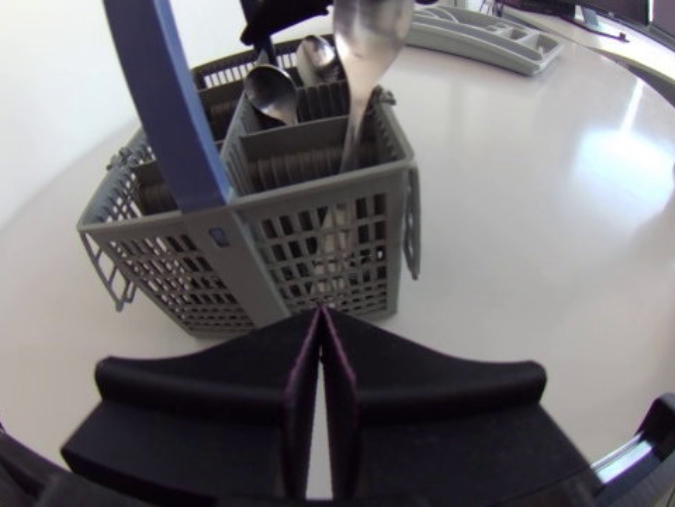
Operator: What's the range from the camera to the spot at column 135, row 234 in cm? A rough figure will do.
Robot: 13
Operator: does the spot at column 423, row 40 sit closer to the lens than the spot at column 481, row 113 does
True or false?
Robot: False
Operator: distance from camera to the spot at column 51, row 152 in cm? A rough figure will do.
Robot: 41
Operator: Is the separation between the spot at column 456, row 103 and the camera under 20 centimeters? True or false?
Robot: False
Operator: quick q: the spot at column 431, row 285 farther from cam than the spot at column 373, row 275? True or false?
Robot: True
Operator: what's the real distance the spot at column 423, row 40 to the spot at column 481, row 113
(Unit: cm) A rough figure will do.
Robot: 29
